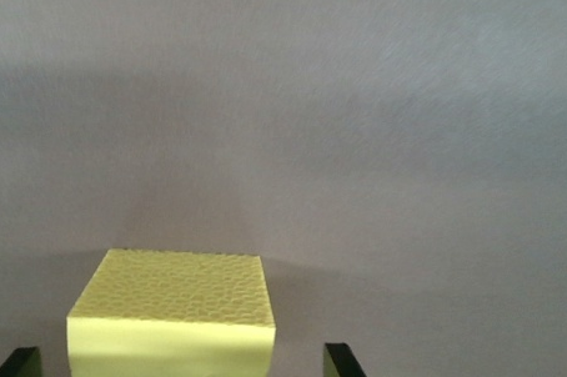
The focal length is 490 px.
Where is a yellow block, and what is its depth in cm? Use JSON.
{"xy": [171, 330], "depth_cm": 13.1}
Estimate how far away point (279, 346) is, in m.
0.203
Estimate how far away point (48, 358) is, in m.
0.204
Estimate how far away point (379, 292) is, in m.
0.198
